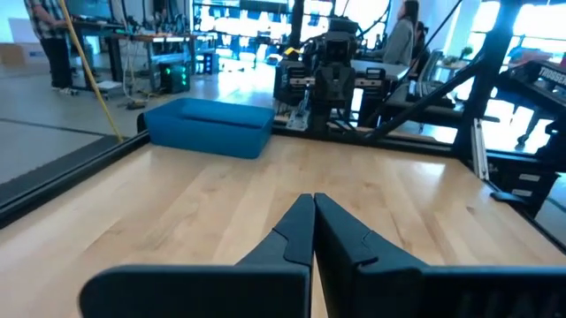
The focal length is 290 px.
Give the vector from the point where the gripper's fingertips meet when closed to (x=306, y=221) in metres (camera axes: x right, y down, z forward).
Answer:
(-0.004, -0.002, -0.028)

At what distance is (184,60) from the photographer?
4672mm

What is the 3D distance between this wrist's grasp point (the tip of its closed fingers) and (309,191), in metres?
0.38

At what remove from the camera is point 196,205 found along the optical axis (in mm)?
418

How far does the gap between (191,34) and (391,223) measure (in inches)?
194.64

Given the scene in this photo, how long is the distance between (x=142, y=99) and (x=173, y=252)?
14.290 ft

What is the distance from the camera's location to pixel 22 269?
28.3 cm

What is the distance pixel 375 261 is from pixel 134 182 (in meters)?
0.48

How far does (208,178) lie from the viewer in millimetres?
495

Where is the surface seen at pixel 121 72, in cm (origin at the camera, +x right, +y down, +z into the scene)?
(-242.2, -131.8, 420.1)

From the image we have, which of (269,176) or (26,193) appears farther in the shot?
(269,176)

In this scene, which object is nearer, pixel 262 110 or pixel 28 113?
pixel 262 110

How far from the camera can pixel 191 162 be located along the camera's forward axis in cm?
54.2

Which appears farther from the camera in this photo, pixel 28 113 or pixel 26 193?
pixel 28 113

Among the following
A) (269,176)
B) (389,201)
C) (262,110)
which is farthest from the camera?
(262,110)

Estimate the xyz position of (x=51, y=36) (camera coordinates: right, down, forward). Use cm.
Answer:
(-301.5, -161.8, 365.6)

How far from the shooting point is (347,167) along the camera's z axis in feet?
1.96

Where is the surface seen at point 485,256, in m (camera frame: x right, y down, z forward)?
(0.264, 0.125, 0.374)

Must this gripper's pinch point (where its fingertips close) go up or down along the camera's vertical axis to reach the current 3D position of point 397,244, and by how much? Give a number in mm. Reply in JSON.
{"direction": "down", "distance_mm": 91}

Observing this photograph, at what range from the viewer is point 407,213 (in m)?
0.46

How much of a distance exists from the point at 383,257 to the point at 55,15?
476.0 centimetres

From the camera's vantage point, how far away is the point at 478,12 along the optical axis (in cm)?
346.6

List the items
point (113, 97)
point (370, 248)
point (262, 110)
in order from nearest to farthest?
point (370, 248) < point (262, 110) < point (113, 97)

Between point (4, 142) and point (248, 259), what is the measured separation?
11.141 ft

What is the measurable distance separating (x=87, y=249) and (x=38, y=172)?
7.732ft

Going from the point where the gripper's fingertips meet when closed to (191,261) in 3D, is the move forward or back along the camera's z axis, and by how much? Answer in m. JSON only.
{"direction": "forward", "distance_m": 0.207}

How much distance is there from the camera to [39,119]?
3020 mm
